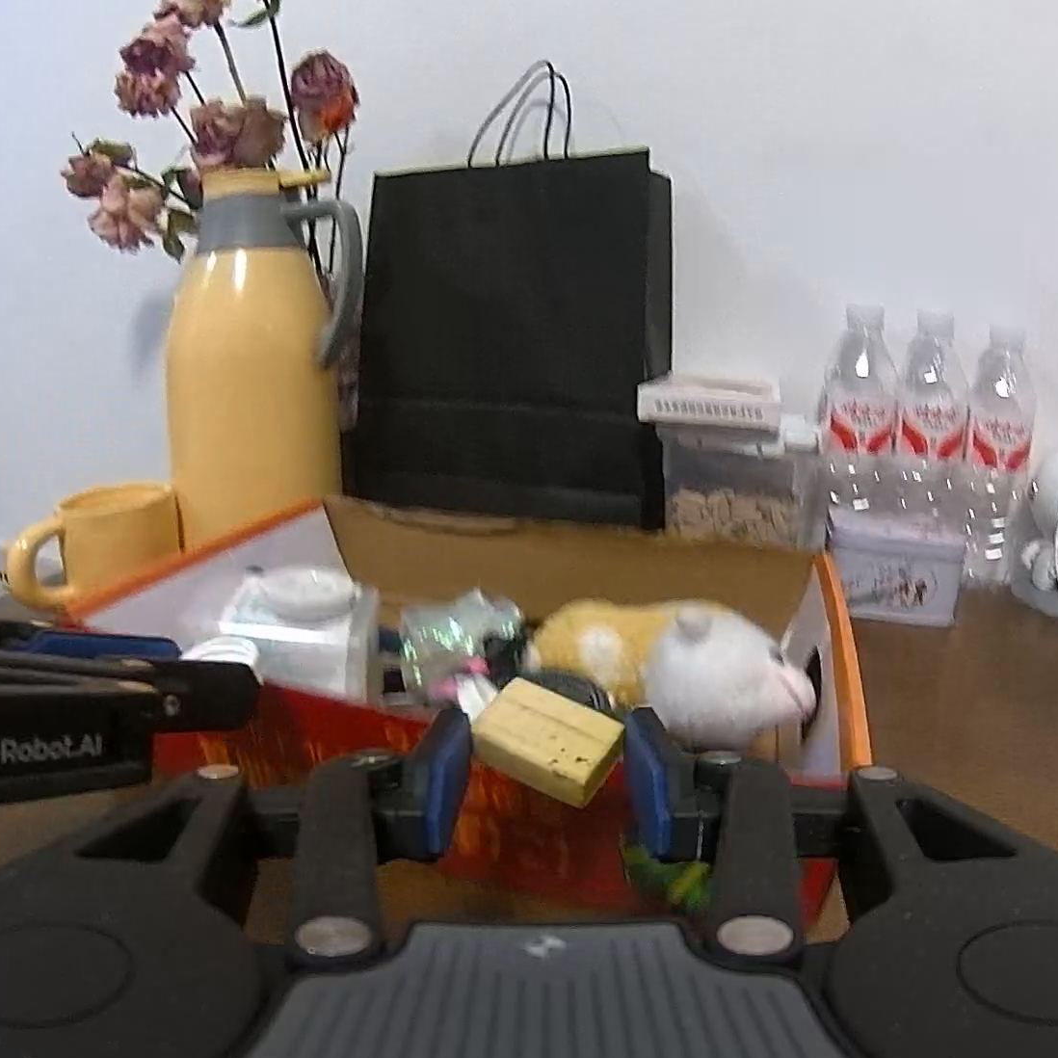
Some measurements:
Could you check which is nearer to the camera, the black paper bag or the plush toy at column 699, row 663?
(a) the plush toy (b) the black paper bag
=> a
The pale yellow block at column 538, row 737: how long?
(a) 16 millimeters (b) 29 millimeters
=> b
